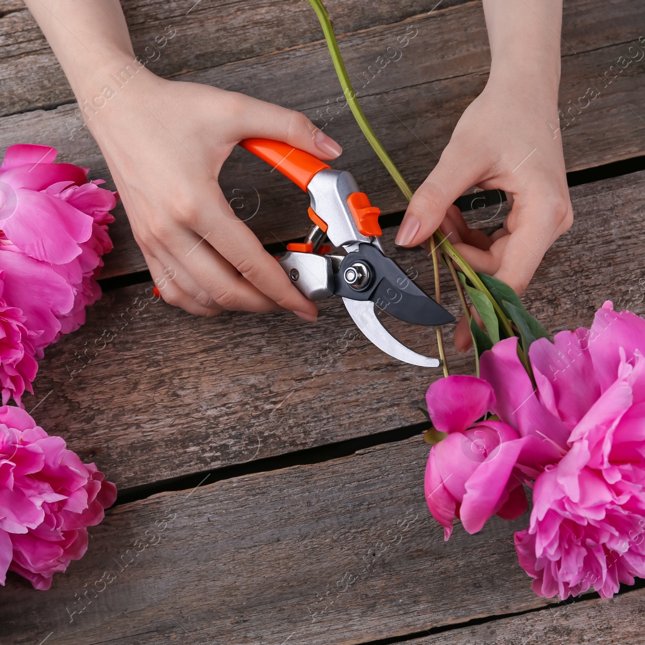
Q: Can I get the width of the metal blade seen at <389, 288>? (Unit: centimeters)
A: 2.6
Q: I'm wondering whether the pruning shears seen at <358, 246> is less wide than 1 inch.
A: No
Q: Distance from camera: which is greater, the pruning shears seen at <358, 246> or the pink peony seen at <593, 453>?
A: pruning shears
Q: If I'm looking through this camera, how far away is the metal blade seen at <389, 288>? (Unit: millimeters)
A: 447
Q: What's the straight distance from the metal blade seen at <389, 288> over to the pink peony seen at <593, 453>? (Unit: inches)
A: 6.1
